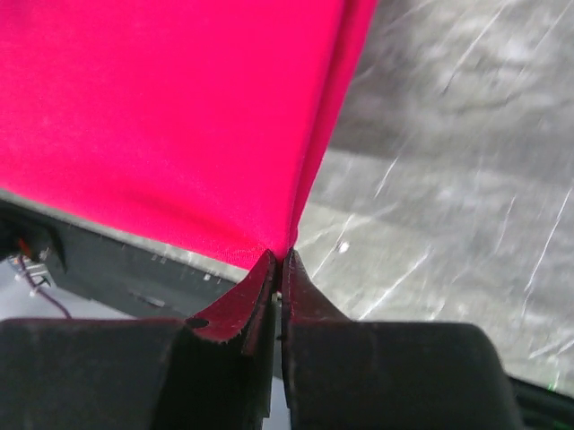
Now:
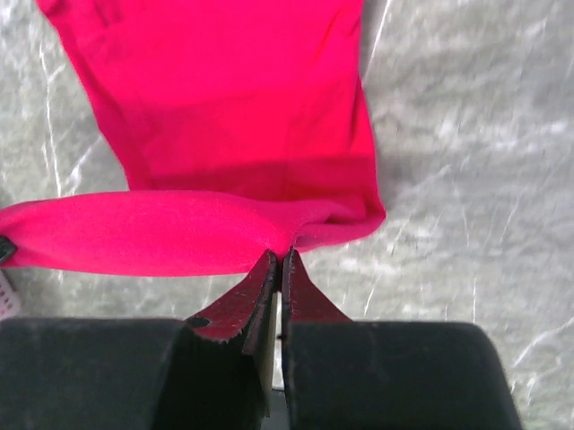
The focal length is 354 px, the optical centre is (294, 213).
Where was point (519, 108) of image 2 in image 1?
out of view
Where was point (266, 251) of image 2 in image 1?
on the gripper
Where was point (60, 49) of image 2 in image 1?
out of view
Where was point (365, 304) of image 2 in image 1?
[380, 179]
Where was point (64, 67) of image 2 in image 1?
out of view
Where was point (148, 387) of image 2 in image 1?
on the gripper
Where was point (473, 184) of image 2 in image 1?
out of view
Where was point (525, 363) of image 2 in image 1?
out of view
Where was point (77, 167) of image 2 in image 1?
out of view
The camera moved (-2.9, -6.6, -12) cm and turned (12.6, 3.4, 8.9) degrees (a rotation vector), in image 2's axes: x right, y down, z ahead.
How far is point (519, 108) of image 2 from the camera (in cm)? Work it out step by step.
Same point in image 1: out of view, so can't triangulate
Depth ≈ 24.1 cm
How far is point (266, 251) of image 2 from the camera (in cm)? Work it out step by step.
Same point in image 1: it moves with the camera, so can't triangulate
Depth ≈ 13.9 cm
